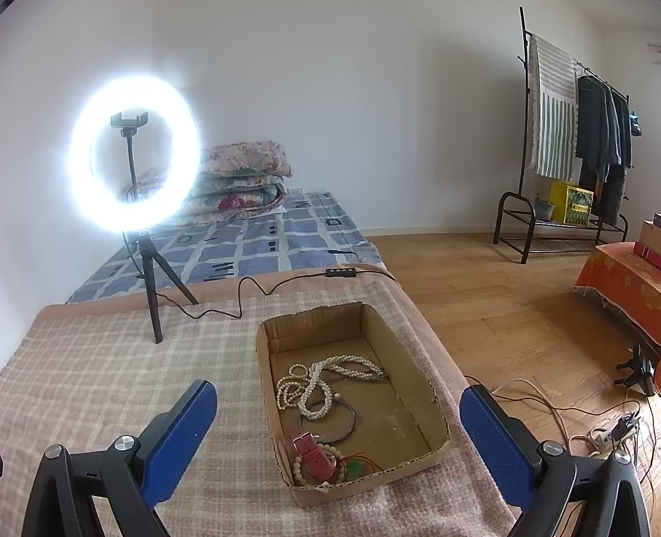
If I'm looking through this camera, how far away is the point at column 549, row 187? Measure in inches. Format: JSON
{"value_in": 66.3}
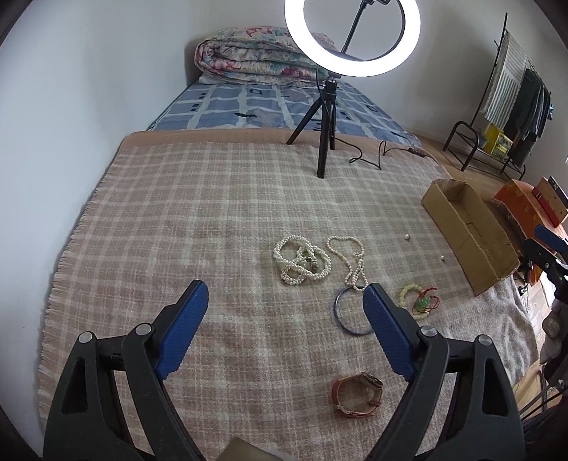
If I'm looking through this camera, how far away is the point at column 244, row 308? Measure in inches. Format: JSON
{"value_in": 10.2}
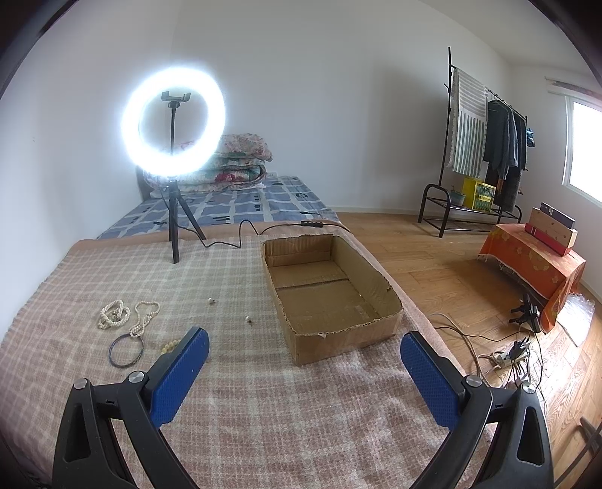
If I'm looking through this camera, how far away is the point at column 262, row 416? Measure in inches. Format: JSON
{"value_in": 8.7}
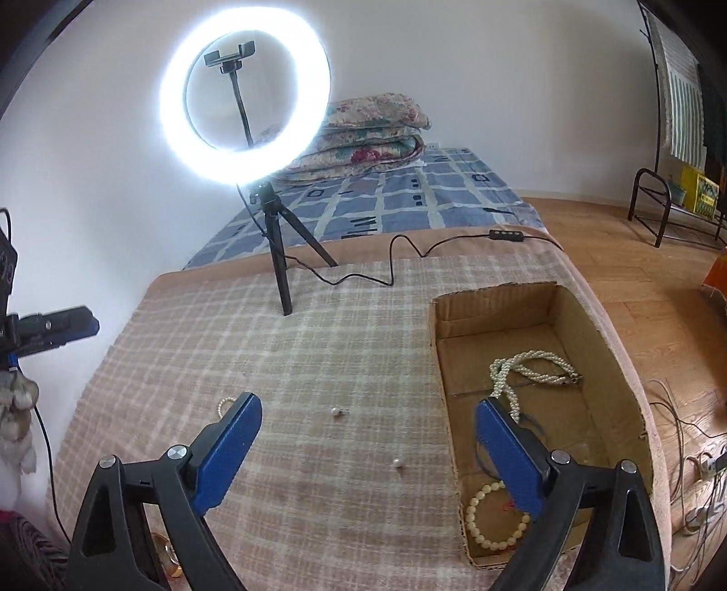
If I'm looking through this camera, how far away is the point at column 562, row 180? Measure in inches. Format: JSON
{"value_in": 50.0}
